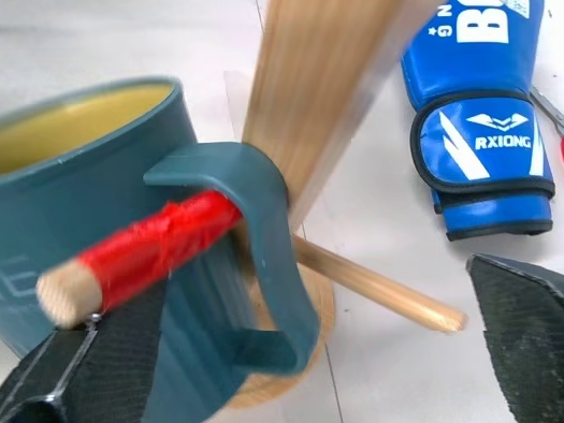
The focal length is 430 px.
[INFO] camera-to-point x=485, y=318 distance: 9.4 centimeters
[INFO] nearest to cam (point x=457, y=158|point x=66, y=277): point x=66, y=277
[INFO] lens-to-point x=437, y=121 distance: 26.6 centimeters
[INFO] point x=81, y=349 distance from lens: 6.2 centimeters
[INFO] camera depth of point x=156, y=320: 8.2 centimeters
